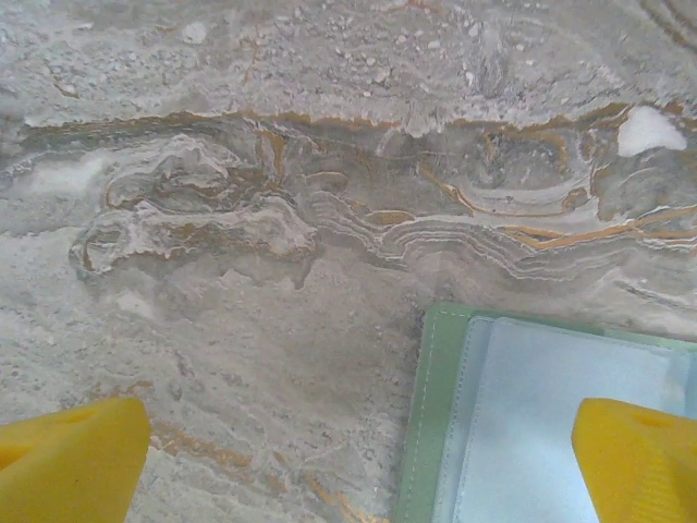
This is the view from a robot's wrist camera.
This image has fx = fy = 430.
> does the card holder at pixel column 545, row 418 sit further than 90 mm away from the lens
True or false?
True
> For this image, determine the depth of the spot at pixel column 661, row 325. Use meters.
Roughly 0.141 m
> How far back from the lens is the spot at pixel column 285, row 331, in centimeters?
Roughly 16.0 cm
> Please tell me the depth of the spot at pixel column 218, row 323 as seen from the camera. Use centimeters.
Roughly 16.5 cm
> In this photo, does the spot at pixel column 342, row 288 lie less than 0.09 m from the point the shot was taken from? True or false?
False
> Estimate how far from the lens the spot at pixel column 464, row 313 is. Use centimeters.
Roughly 15.1 cm
